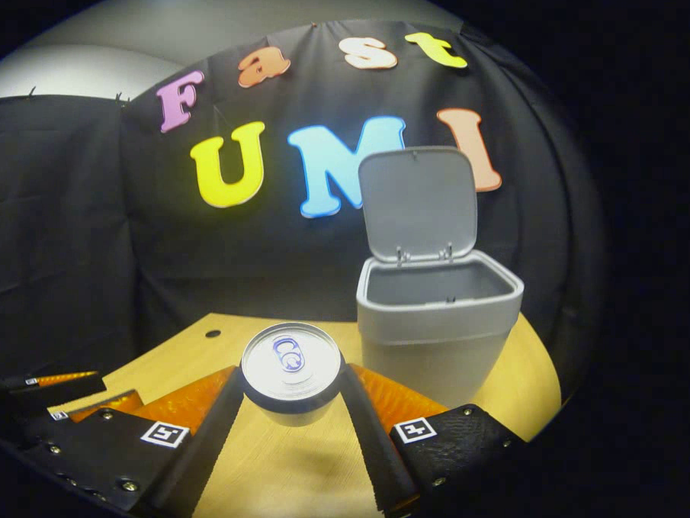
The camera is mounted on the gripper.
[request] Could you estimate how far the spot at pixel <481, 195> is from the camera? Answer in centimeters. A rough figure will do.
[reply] 62
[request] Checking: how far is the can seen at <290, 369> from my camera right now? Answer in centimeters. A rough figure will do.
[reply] 12
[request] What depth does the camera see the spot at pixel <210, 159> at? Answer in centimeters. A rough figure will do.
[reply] 66
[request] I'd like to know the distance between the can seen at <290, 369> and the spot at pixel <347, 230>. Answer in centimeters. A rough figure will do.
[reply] 59
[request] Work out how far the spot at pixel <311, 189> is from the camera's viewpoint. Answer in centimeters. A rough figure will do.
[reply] 67
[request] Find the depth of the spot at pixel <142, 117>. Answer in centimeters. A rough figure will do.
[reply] 58
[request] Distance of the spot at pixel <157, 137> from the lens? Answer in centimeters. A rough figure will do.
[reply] 62
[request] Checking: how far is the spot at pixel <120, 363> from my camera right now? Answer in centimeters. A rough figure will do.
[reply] 69
